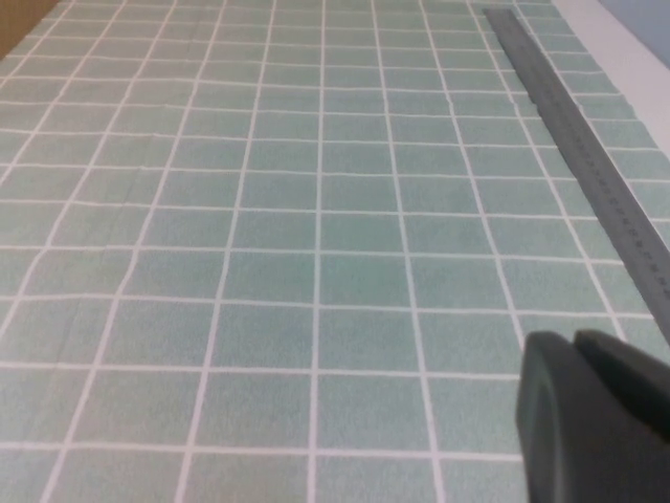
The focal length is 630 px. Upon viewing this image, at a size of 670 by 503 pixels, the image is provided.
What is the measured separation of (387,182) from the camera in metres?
0.40

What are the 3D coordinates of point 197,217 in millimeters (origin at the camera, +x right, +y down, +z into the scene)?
(-74, -24, 364)

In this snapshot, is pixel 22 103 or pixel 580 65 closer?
pixel 22 103

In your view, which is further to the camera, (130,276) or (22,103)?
(22,103)

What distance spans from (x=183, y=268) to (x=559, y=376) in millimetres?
266

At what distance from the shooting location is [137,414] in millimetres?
262

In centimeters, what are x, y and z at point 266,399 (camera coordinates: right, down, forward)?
(-2.6, 6.0, 26.9)

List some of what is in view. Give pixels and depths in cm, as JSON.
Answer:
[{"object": "grey metal strip", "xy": [586, 157], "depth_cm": 42.4}]

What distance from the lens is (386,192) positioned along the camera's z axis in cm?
38.8

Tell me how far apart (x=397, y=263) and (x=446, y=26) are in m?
0.35

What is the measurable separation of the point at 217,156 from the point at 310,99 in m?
0.10

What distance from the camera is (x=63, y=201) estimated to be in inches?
14.60

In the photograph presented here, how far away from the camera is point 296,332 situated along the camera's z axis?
0.977ft

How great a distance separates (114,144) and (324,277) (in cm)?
18.9

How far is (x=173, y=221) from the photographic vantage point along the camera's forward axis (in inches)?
14.17

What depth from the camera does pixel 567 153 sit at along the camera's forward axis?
428 mm

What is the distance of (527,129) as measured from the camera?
1.483 feet

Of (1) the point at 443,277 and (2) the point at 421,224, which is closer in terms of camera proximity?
(1) the point at 443,277
